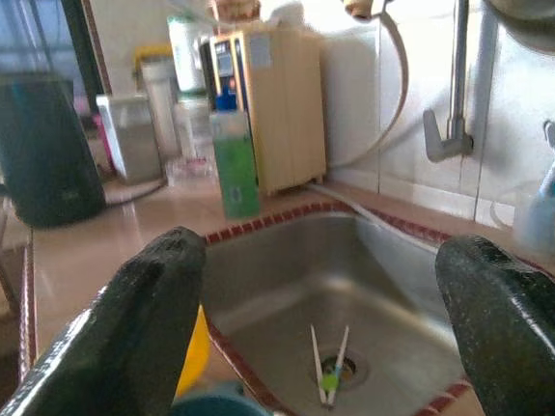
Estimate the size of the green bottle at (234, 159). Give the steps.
True size ≈ 19.9 cm
Edges: (225, 89), (243, 217)
Size in pixels = √((243 - 225)² + (217 - 89)²) = 129 px
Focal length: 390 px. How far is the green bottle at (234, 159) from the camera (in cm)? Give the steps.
Depth = focal length × true size / size in pixels = 390 × 19.9 / 129 = 60.2 cm
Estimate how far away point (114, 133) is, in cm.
86.3
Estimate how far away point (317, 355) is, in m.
0.555
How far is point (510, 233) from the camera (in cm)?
50.2
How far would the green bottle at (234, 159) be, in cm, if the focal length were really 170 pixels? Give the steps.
Depth = focal length × true size / size in pixels = 170 × 19.9 / 129 = 26.2 cm
